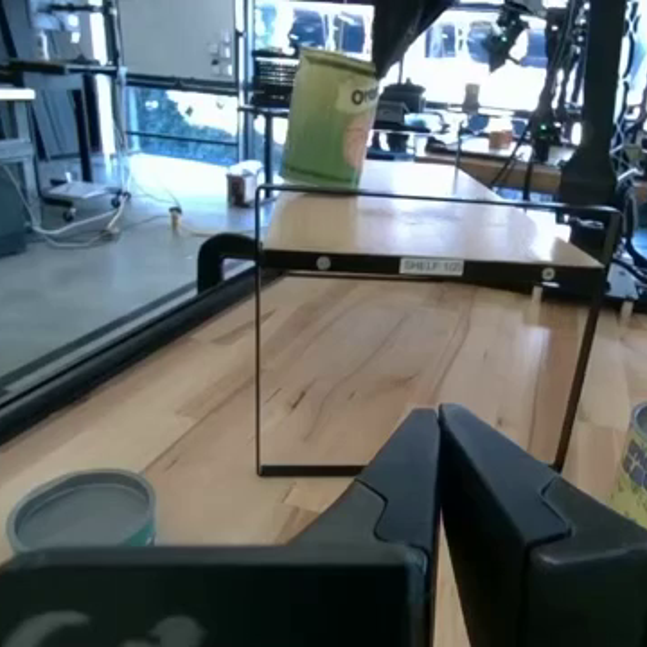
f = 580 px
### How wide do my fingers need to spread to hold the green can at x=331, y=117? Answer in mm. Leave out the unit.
63

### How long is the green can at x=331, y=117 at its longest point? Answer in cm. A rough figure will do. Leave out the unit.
10

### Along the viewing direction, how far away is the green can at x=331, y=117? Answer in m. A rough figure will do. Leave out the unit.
0.43

